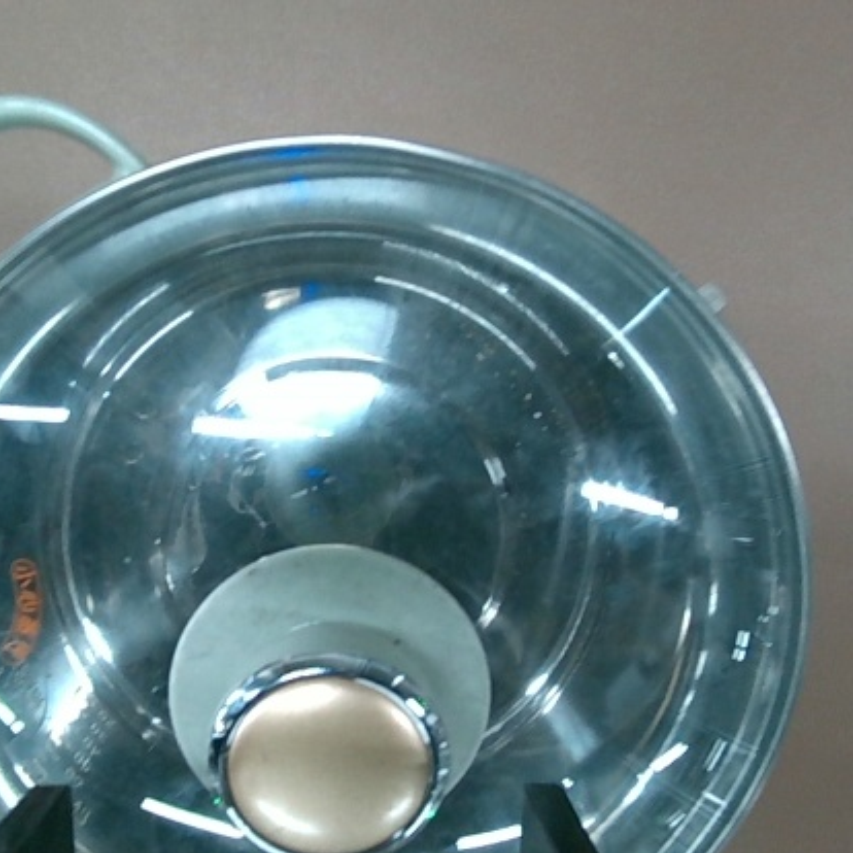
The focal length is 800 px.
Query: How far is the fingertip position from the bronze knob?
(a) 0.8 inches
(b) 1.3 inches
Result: a
